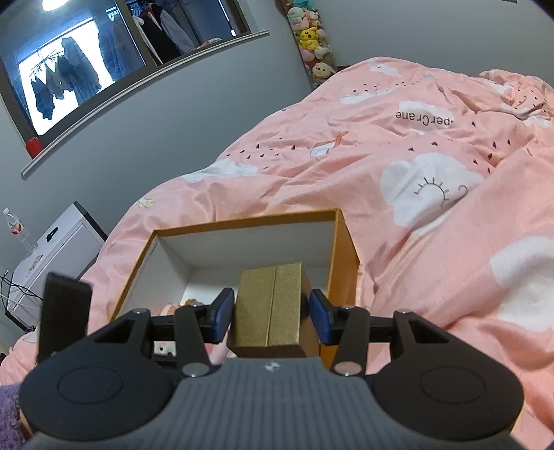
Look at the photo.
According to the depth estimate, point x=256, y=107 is 70in from the camera.
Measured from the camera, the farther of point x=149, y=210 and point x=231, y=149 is point x=231, y=149.
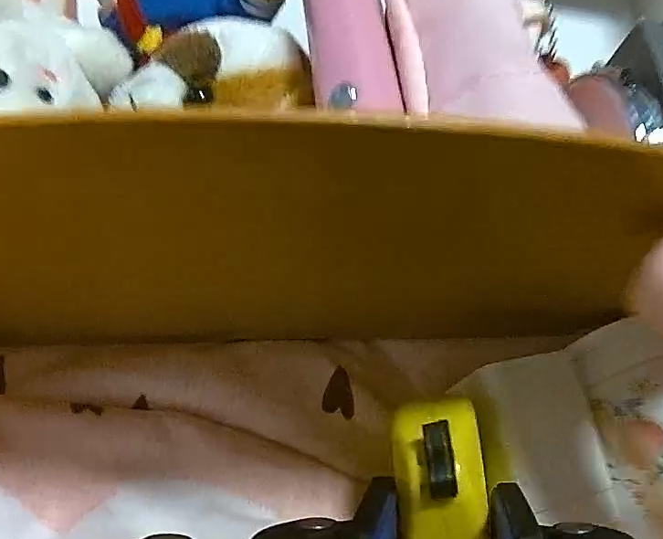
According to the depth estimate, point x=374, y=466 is 8in from the camera.
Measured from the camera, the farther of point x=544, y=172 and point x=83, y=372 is point x=83, y=372.
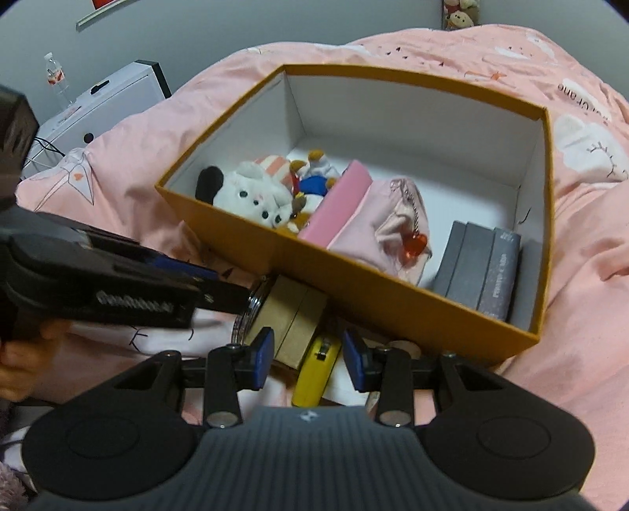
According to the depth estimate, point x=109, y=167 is 10in from the camera.
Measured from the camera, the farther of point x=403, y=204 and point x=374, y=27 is point x=374, y=27.
